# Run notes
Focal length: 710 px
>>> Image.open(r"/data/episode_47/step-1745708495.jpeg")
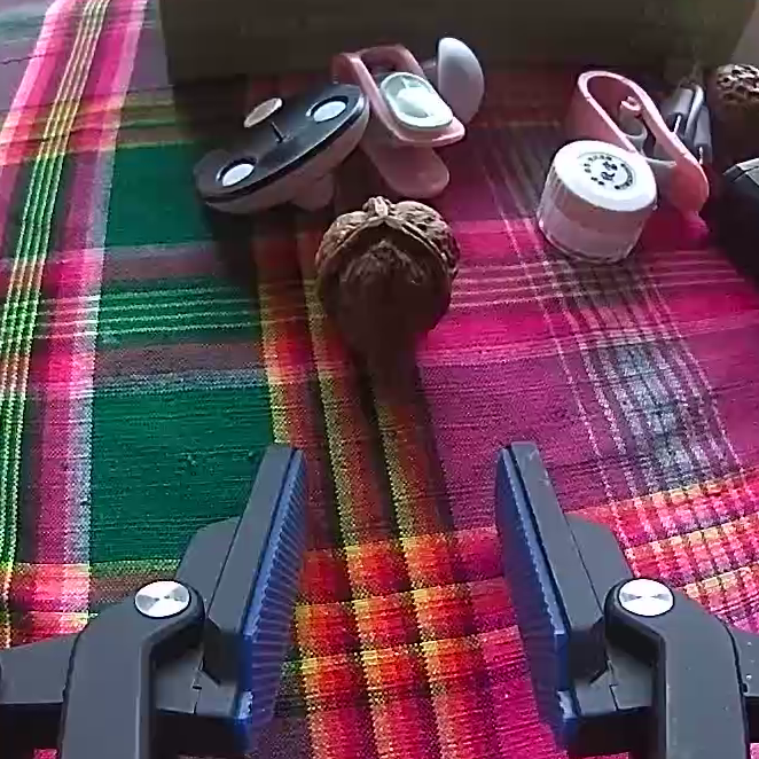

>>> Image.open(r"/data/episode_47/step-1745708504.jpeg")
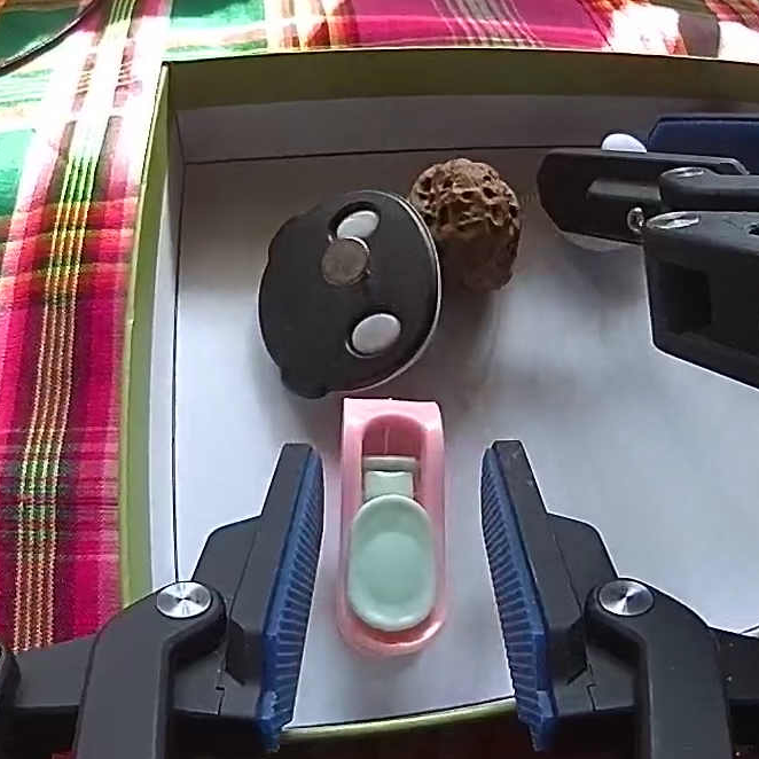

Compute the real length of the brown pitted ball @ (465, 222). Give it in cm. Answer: 3.0cm
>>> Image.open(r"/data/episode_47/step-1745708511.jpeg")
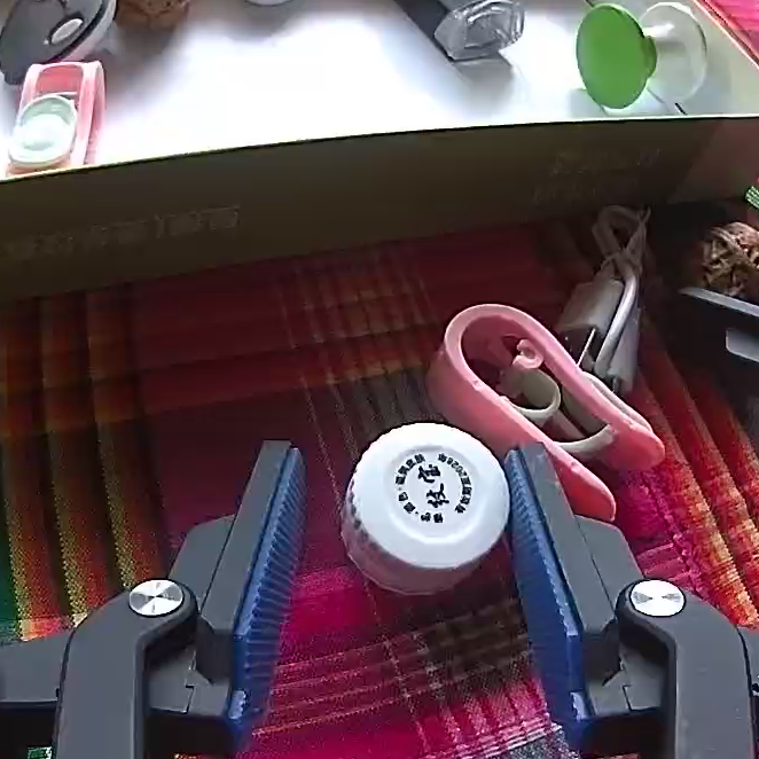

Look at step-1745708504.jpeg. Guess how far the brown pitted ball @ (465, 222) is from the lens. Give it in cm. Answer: 14.8cm
